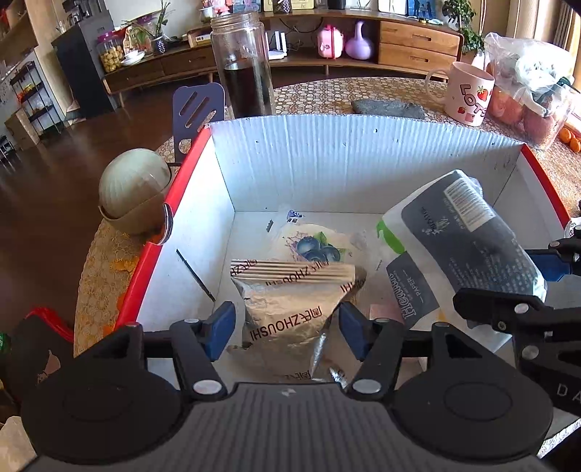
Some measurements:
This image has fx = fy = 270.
Guess how far the spot at pixel <438, 250> is from the lens.
=> 142 mm
Is there a snack packet in this image?
=> Yes
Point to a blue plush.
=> Not in the image
Okay, the spot at pixel <97, 353> versus the spot at pixel <429, 148>: which one's closer to the camera?
=> The spot at pixel <97, 353>
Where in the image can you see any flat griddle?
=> No flat griddle in view
